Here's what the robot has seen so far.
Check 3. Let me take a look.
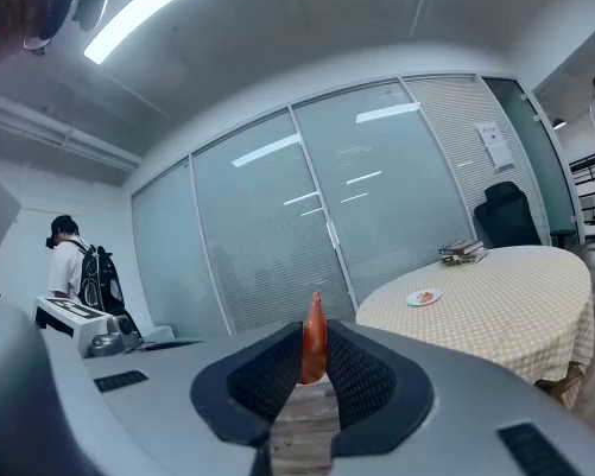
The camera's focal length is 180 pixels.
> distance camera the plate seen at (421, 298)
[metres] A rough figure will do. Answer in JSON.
{"estimate_m": 0.6}
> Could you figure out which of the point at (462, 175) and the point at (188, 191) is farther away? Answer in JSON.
{"estimate": "point at (188, 191)"}
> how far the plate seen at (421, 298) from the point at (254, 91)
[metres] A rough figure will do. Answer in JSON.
{"estimate_m": 2.1}
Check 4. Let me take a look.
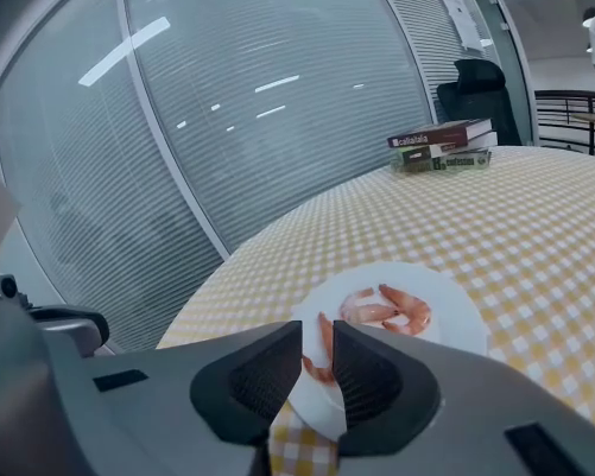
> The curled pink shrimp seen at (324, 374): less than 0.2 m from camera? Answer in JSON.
{"estimate": true}
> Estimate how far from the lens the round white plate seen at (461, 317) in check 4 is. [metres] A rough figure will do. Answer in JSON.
{"estimate_m": 0.1}
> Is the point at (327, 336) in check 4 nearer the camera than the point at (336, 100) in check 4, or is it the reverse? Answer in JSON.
{"estimate": "point at (327, 336) in check 4"}
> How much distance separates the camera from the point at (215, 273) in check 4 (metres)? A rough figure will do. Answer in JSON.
{"estimate_m": 0.4}
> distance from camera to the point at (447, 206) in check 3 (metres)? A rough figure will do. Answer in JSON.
{"estimate_m": 1.1}
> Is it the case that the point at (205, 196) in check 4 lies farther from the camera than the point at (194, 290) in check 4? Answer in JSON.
{"estimate": false}
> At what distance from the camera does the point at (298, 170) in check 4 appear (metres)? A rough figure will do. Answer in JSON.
{"estimate_m": 0.6}
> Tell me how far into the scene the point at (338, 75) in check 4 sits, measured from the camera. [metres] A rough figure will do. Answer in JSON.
{"estimate_m": 0.5}
